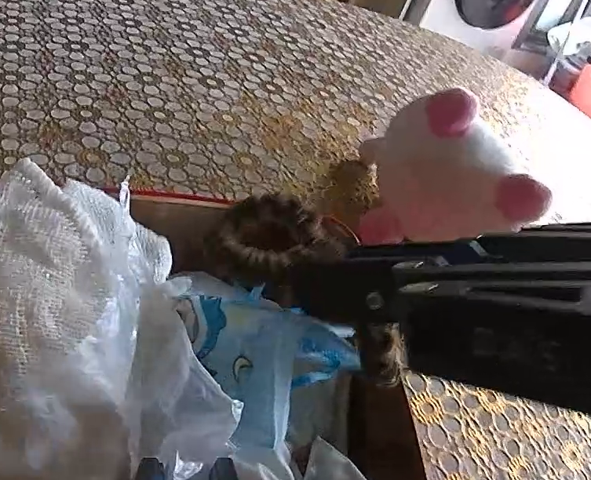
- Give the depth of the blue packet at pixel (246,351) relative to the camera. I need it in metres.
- about 0.180m
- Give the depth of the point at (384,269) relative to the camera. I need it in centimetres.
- about 16.5cm
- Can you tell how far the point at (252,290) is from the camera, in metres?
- about 0.195m
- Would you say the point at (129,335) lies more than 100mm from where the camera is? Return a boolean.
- true
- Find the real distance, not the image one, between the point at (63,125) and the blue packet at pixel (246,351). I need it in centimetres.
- about 23.7cm
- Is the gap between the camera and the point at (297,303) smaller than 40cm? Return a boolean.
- true
